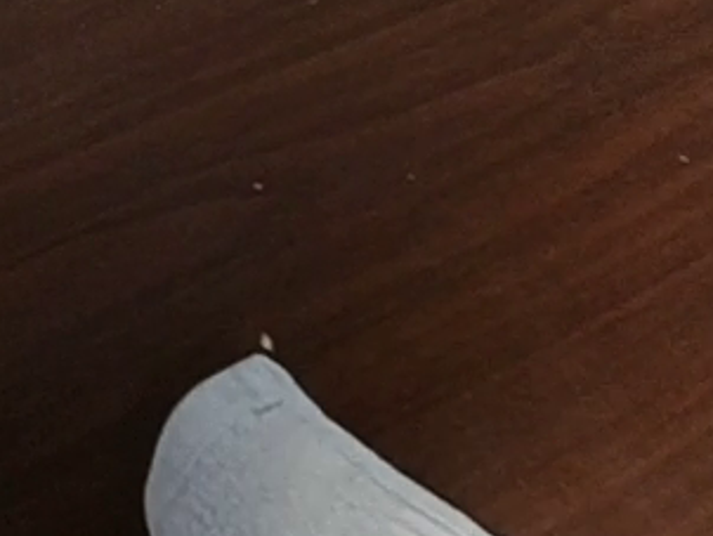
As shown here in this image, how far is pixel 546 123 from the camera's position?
10.65 inches

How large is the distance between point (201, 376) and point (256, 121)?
0.09m

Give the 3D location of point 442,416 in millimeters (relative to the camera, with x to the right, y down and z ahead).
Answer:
(25, 43, 226)

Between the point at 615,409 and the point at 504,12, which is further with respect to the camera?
the point at 504,12

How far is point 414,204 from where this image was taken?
0.837 ft

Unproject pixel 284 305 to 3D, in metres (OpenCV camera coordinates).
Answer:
(-0.022, 0.011, 0.239)

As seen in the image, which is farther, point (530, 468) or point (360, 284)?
point (360, 284)

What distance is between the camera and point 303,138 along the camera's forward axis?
0.26 metres

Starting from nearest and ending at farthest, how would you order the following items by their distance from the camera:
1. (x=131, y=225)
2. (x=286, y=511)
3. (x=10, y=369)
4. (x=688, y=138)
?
(x=286, y=511)
(x=10, y=369)
(x=131, y=225)
(x=688, y=138)

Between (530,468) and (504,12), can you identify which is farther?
(504,12)

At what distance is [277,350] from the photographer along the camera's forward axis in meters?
0.23

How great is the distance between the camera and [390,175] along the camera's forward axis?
0.850ft

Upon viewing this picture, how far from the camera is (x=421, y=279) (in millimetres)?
244

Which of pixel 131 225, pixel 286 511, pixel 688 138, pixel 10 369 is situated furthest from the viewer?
pixel 688 138

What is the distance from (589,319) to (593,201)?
0.140 feet

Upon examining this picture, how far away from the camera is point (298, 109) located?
26.9 centimetres

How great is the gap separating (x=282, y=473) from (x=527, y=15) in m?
0.19

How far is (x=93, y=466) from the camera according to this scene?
0.22 meters

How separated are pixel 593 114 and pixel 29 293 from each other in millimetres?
201

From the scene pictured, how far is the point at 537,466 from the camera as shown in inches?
8.69

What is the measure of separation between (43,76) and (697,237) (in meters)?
0.24

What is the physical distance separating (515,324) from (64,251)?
14.4 cm

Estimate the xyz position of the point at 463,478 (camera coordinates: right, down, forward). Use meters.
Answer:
(0.031, 0.059, 0.219)
